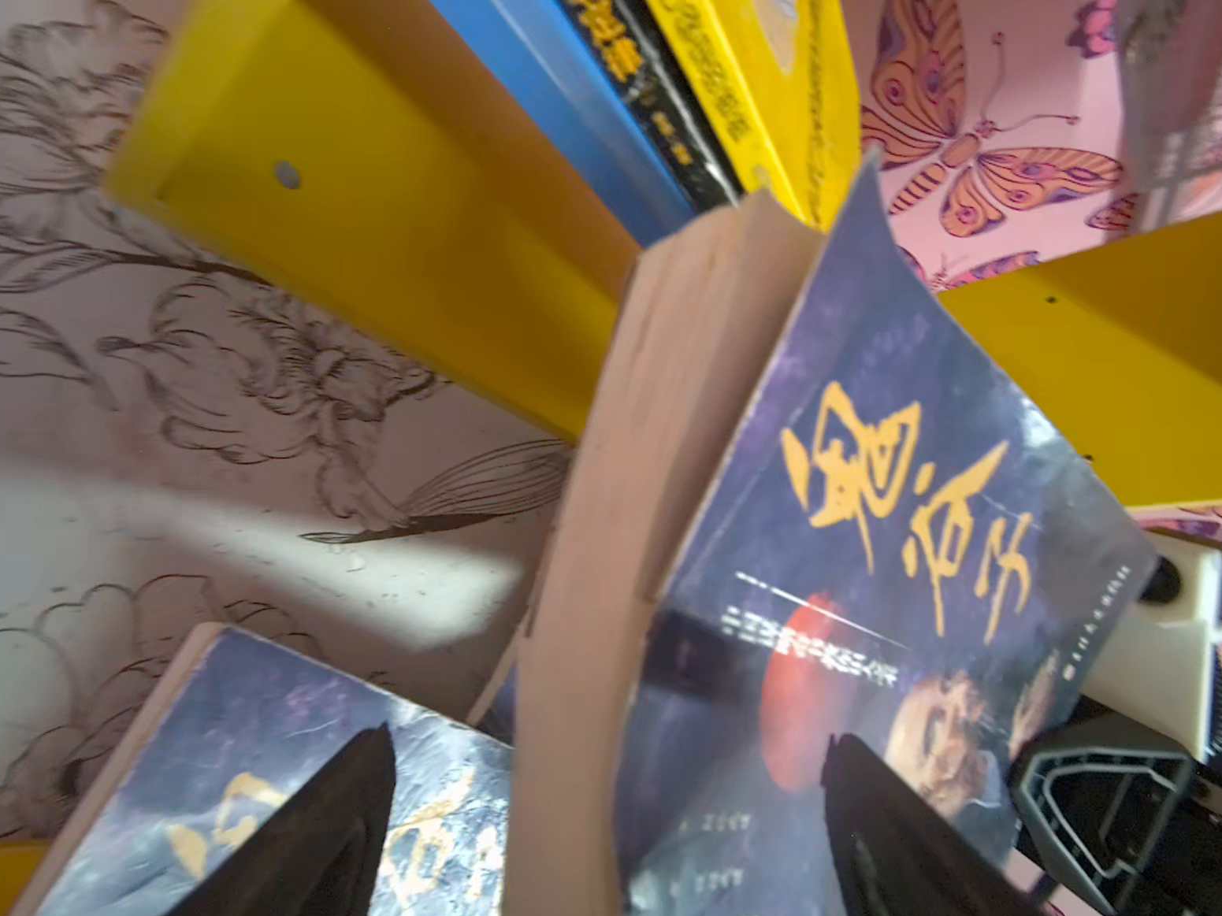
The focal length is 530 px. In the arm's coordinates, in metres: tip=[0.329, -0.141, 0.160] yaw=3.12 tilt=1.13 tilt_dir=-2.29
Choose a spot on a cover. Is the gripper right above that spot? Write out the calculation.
Cover: pixel (911, 569)
Where the gripper would land: (601, 768)
Error right in the image ≈ 0.052 m
Error up in the image ≈ 0.034 m
Image right, in the arm's axes = (cos(yaw), sin(yaw)) = (cos(3.12), sin(3.12)) = (-1.000, 0.022)
Image up, in the arm's axes = (-sin(yaw), cos(yaw)) = (-0.022, -1.000)
Move = error right × image right + error up × image up = 0.052 × (-1.000, 0.022) + 0.034 × (-0.022, -1.000) = (-0.053, -0.033) m
New position = tip + move = (0.329, -0.141) + (-0.053, -0.033) = (0.276, -0.174) m
Length of the move = √((-0.053)² + (-0.033)²) = 0.062 m
Lined up (within 0.02 m)? 0.062 ≥ 0.02, so no
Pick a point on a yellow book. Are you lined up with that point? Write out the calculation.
Yellow book: pixel (764, 53)
Where the gripper would land: (601, 768)
Error right in the image ≈ 0.040 m
Error up in the image ≈ 0.179 m
Image right, in the arm's axes = (cos(yaw), sin(yaw)) = (cos(3.12), sin(3.12)) = (-1.000, 0.022)
Image up, in the arm's axes = (-sin(yaw), cos(yaw)) = (-0.022, -1.000)
Move = error right × image right + error up × image up = 0.040 × (-1.000, 0.022) + 0.179 × (-0.022, -1.000) = (-0.044, -0.178) m
New position = tip + move = (0.329, -0.141) + (-0.044, -0.178) = (0.285, -0.319) m
Length of the move = √((-0.044)² + (-0.178)²) = 0.183 m
Lined up (within 0.02 m)? 0.183 ≥ 0.02, so no
